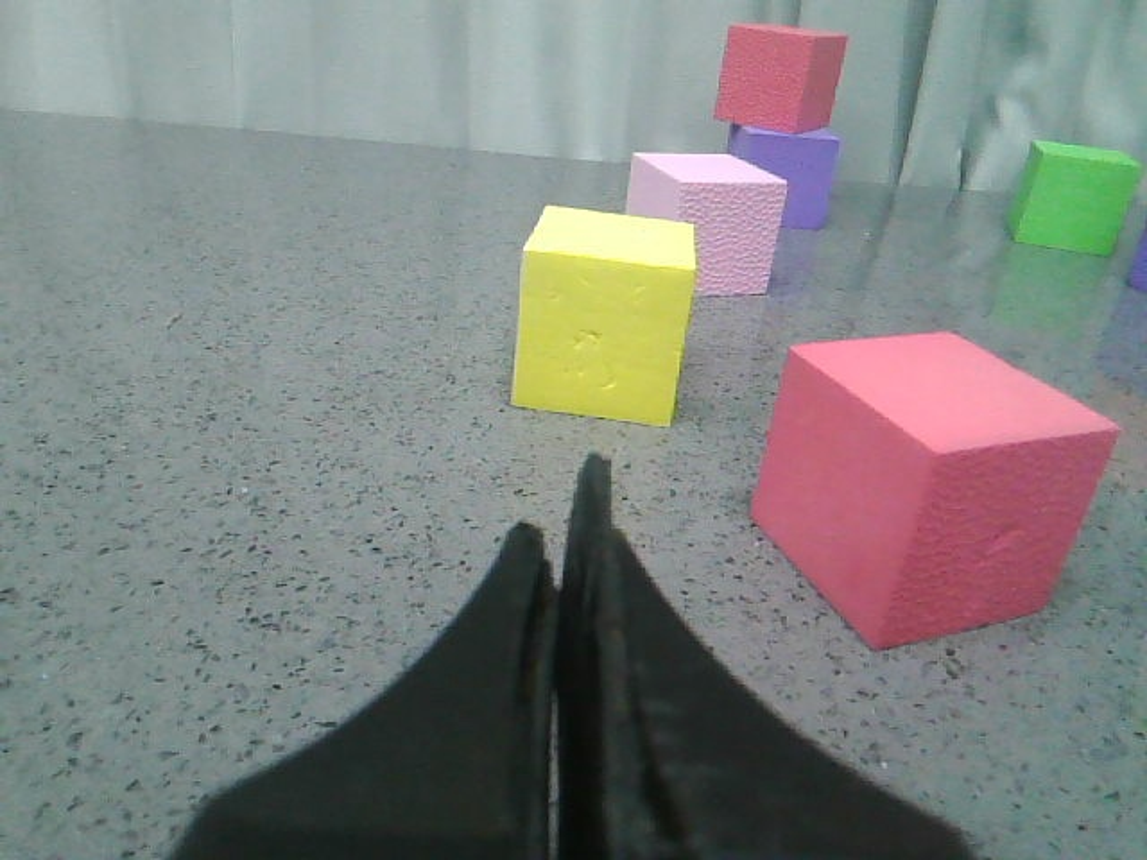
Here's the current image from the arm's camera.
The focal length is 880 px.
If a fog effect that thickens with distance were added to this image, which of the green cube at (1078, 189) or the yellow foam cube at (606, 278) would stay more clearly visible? the yellow foam cube
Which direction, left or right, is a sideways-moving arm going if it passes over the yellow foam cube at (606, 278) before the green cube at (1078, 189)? right
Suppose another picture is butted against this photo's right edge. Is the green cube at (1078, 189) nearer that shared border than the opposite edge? yes
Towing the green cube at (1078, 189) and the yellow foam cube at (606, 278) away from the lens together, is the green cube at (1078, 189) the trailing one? no
